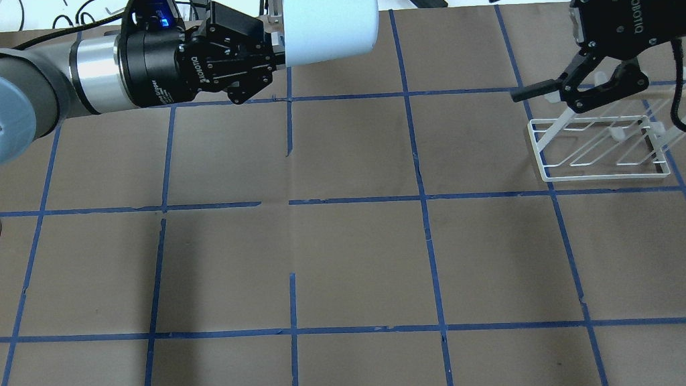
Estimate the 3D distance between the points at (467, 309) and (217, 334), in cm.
42.2
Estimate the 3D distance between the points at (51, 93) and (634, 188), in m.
0.968
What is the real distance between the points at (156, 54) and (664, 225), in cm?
90.3
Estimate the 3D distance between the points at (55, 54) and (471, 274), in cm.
70.1
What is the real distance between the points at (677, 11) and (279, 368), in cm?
65.2
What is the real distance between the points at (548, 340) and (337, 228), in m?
0.387
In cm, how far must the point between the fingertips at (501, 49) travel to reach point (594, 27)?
7.2
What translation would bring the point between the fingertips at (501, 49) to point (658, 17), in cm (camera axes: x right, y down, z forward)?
9.8, -0.5, -5.8
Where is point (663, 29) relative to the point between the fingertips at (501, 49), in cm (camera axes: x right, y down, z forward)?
10.1, 0.5, -6.0
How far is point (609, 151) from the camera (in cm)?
87.9
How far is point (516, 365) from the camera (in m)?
0.745
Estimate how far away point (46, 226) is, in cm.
89.6
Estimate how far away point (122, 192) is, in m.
0.913
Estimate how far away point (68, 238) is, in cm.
87.4
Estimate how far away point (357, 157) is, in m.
0.916
